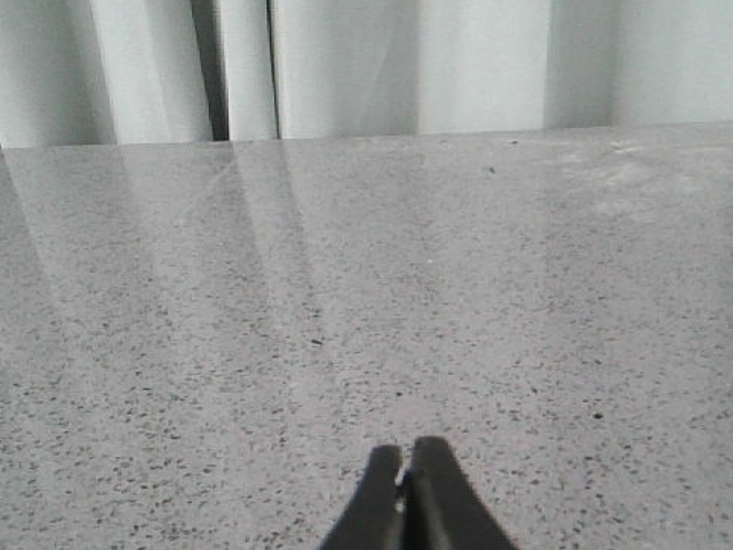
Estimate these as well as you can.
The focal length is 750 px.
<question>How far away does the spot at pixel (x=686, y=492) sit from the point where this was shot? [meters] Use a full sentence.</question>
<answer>The camera sees the spot at pixel (x=686, y=492) at a depth of 0.228 m.</answer>
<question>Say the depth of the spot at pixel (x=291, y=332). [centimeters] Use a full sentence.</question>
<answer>Along the camera's viewing axis, the spot at pixel (x=291, y=332) is 34.3 cm out.</answer>
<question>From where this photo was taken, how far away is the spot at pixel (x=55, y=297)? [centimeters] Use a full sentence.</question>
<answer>The estimated depth of the spot at pixel (x=55, y=297) from the camera is 39.9 cm.</answer>
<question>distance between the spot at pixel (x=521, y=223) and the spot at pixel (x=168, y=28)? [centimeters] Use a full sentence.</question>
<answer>The straight-line distance between the spot at pixel (x=521, y=223) and the spot at pixel (x=168, y=28) is 36.1 cm.</answer>
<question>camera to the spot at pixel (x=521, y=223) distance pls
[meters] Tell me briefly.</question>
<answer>The spot at pixel (x=521, y=223) sits 0.448 m from the camera.</answer>
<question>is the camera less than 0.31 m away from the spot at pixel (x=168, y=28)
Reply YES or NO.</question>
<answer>NO</answer>
